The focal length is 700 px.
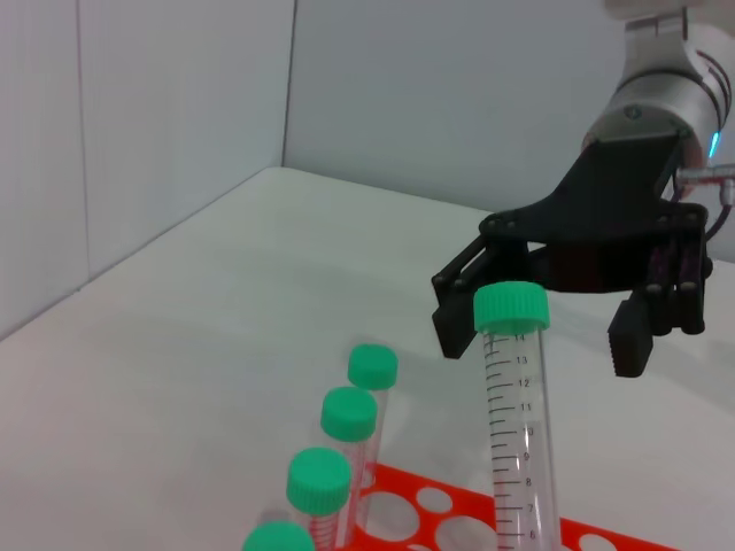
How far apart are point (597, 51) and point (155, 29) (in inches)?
17.52

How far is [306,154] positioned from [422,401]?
0.462 meters

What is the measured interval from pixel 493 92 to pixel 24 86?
0.497m

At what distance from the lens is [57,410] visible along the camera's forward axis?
1.353ft

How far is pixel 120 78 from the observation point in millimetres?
514

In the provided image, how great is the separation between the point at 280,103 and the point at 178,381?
0.456 metres

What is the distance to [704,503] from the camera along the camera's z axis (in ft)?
1.379

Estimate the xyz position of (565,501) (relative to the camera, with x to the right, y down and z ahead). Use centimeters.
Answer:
(11.8, 12.8, 40.5)

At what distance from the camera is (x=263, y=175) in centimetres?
82.0

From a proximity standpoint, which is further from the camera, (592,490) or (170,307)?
(170,307)

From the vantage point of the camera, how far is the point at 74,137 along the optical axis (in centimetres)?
48.3

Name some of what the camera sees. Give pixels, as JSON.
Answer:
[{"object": "tube", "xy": [515, 401]}]

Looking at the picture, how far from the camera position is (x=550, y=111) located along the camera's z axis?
76.3 cm

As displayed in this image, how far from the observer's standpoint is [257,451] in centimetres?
40.4

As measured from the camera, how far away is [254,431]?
419mm

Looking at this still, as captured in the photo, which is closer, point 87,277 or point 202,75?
point 87,277

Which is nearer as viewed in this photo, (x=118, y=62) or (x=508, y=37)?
(x=118, y=62)

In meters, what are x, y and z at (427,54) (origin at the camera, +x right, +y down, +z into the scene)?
(0.075, -0.247, 0.772)
